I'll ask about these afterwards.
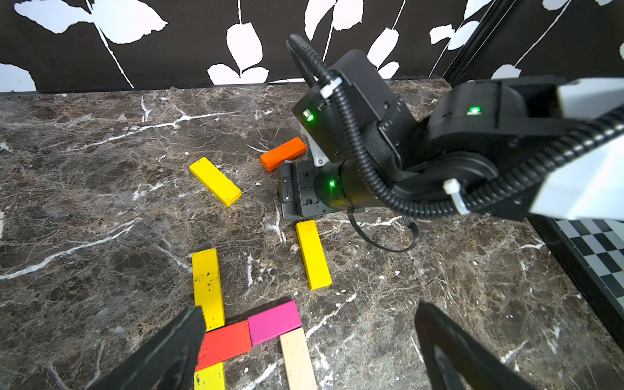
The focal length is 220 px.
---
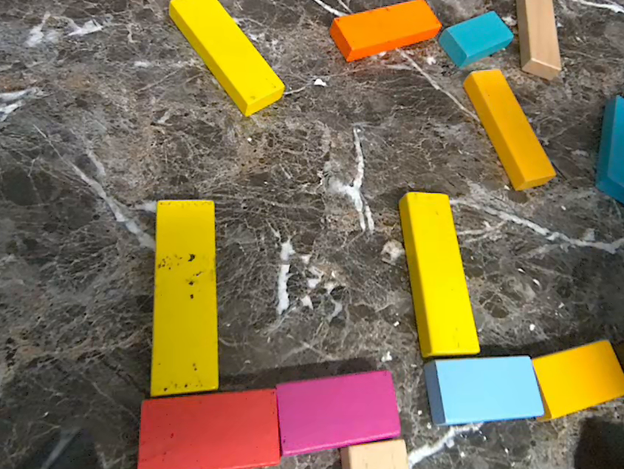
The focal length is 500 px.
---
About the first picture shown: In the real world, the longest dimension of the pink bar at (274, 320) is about 59 mm.
